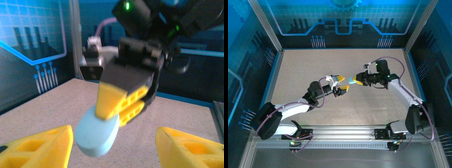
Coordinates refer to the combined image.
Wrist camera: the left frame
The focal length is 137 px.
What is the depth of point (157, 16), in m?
0.22
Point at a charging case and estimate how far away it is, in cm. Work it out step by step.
Position in the image: (96, 134)
Opposite edges: (77, 124), (114, 139)
Span in pixels = sqrt((114 - 77)^2 + (139 - 124)^2) = 40 px
Actual span ≈ 4.1 cm
Depth = focal length * actual span / span in pixels = 137 * 4.1 / 40 = 14.0 cm
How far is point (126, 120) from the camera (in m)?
0.18
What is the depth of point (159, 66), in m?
0.16
